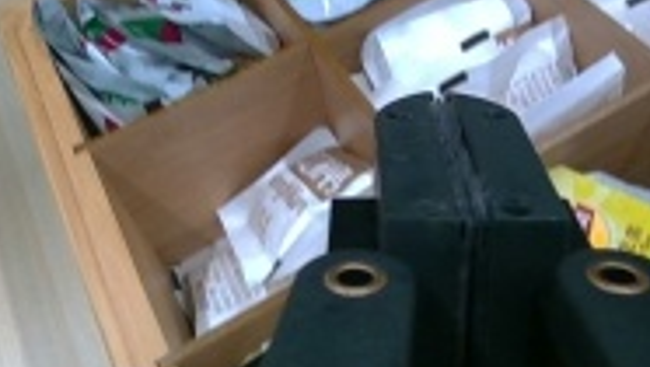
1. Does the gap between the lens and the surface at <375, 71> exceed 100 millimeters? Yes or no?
yes
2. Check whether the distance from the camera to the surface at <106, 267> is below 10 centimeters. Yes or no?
no
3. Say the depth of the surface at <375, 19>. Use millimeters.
Looks like 220 millimeters.
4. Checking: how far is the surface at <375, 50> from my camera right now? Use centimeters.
Its depth is about 22.2 centimeters.
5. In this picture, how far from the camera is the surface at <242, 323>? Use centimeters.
About 16.6 centimeters from the camera.
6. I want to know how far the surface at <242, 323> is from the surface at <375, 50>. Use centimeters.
9.4 centimeters or so.
